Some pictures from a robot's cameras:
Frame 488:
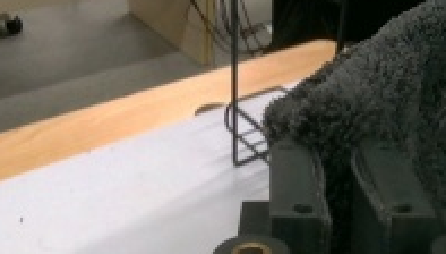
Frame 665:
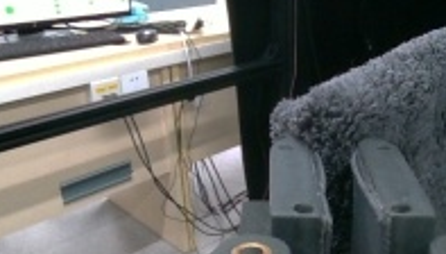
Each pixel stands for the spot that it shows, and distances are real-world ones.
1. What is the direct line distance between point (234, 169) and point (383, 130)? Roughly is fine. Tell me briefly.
Straight line: 180 cm.
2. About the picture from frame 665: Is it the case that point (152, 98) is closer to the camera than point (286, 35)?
yes
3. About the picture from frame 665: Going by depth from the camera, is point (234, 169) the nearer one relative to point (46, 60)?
no
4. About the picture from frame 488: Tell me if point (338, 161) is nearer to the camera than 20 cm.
yes
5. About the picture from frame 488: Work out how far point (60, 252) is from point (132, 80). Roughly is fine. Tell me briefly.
142 cm or so.
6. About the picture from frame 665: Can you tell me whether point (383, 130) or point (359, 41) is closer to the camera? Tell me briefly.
Point (383, 130) is closest.
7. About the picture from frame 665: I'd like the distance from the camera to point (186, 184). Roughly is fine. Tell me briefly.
164 cm from the camera.
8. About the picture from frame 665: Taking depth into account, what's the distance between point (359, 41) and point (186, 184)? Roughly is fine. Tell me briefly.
Straight line: 72 cm.
